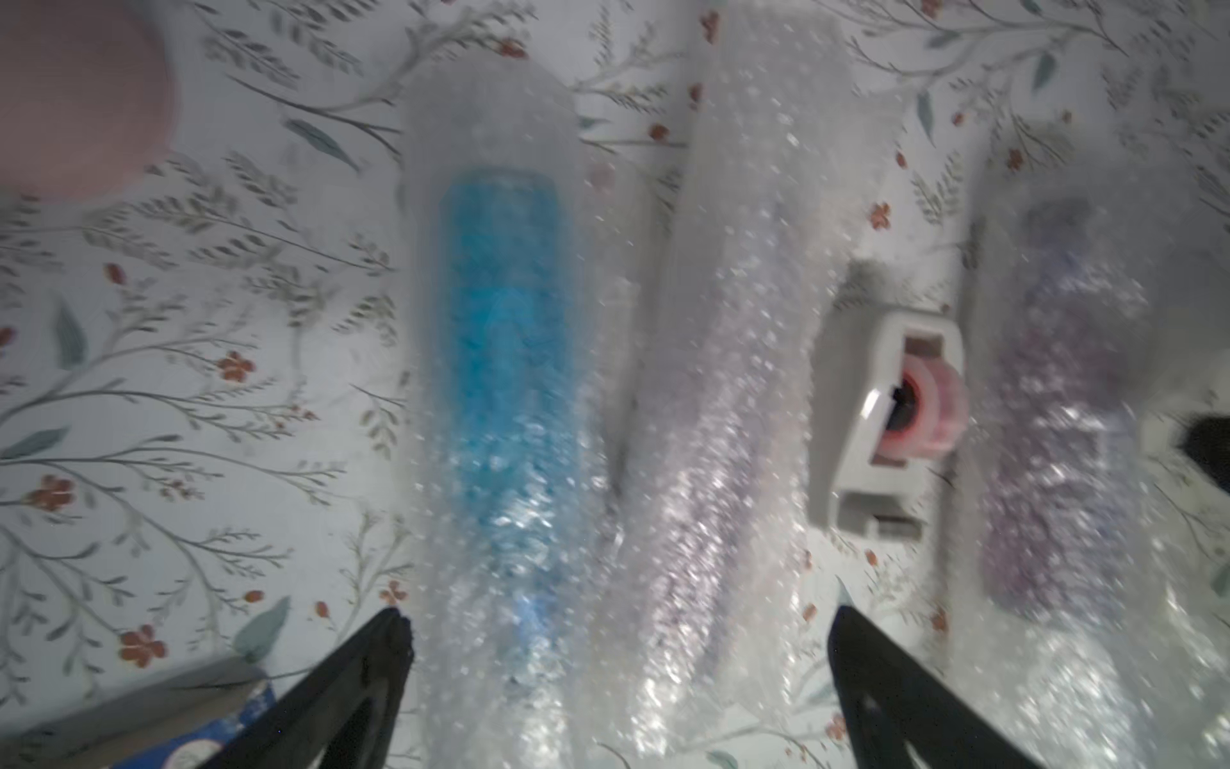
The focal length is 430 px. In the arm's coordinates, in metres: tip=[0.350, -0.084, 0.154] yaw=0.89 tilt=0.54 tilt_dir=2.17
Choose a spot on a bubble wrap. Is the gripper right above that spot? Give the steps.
Bubble wrap: pixel (698, 618)
Going straight down, the gripper lands at: (580, 524)
Gap right in the image ~ 0.049 m
Gap up in the image ~ -0.037 m
Image right, in the arm's axes = (cos(yaw), sin(yaw)) = (cos(0.89), sin(0.89)) = (0.629, 0.777)
Image up, in the arm's axes = (-sin(yaw), cos(yaw)) = (-0.777, 0.629)
Move = gap right * image right + gap up * image up = 0.049 * (0.629, 0.777) + (-0.037) * (-0.777, 0.629) = (0.060, 0.015) m
Target = tip + move = (0.350, -0.084) + (0.060, 0.015) = (0.410, -0.069) m
Length of the move = sqrt(0.060**2 + 0.015**2) = 0.062 m
Lined up (within 0.02 m)? 0.062 >= 0.02, so no
